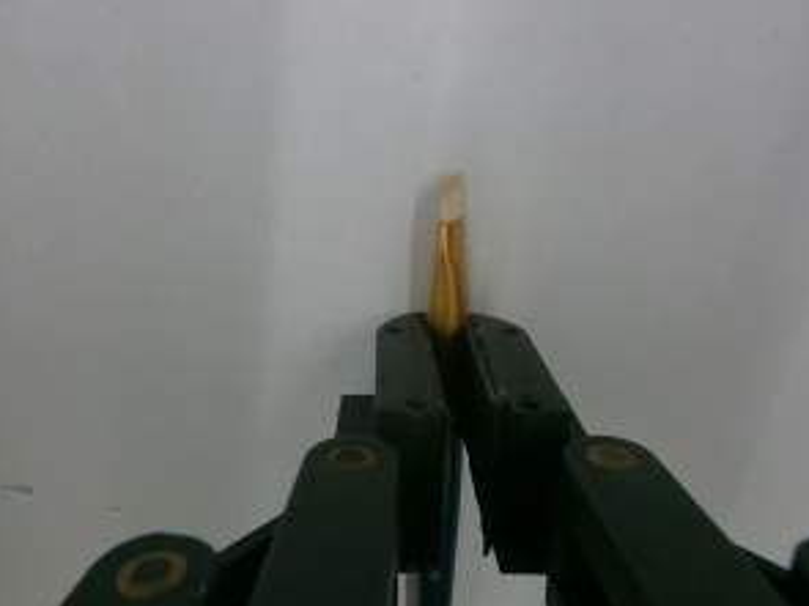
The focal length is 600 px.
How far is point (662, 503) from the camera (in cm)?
6.0
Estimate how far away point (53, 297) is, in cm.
10.0
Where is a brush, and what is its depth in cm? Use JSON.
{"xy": [448, 259], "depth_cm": 9.7}
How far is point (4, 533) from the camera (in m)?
0.115
